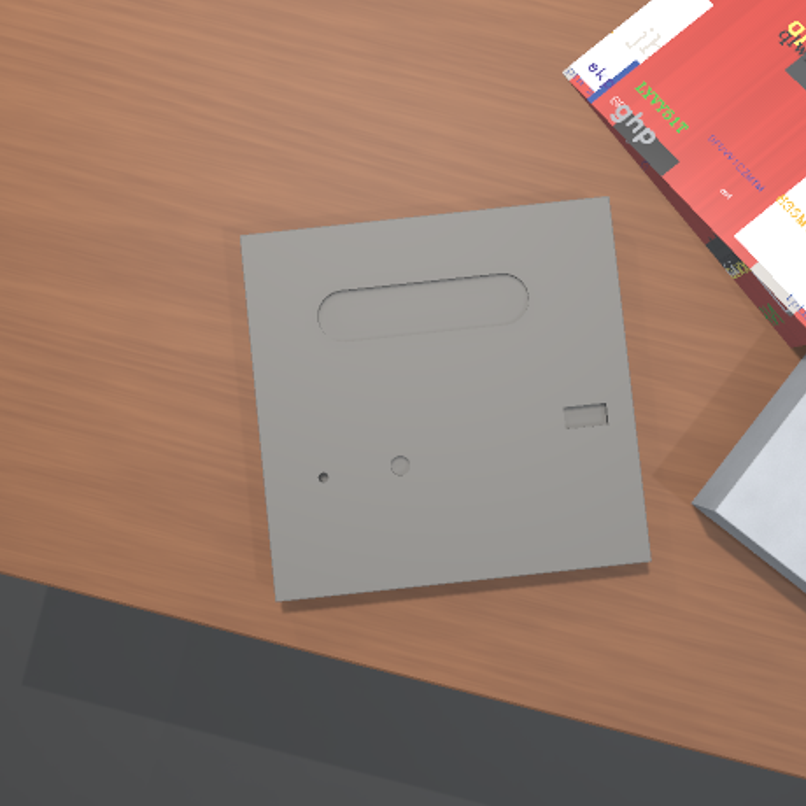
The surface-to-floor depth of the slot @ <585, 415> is 5 millimetres.
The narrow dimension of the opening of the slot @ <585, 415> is 12 millimetres.
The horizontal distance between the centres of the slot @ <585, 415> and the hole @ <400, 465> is 107 millimetres.
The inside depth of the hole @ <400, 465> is 4 millimetres.
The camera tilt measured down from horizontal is 87 degrees.
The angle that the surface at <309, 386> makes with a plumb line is 90 degrees.
